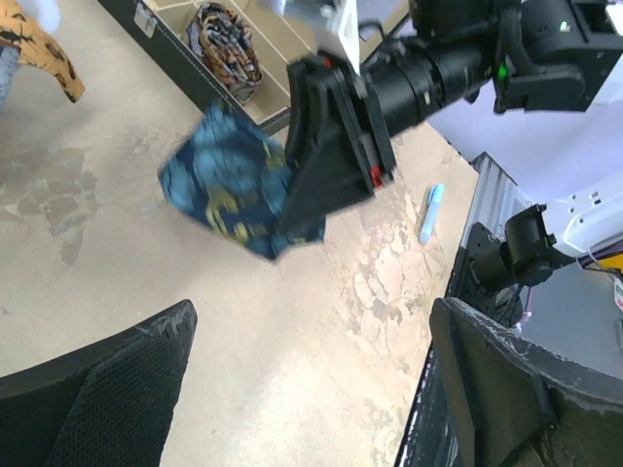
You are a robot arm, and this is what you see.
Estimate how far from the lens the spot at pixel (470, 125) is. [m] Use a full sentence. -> The camera sees the spot at pixel (470, 125) at a depth of 0.780 meters.
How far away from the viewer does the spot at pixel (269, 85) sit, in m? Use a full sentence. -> The camera is separated from the spot at pixel (269, 85) by 0.502 meters.
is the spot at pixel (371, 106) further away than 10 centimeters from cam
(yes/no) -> Yes
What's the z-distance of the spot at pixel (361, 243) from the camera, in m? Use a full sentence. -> The distance from the camera to the spot at pixel (361, 243) is 0.538 meters.
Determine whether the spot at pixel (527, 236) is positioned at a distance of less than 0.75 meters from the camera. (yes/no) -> Yes
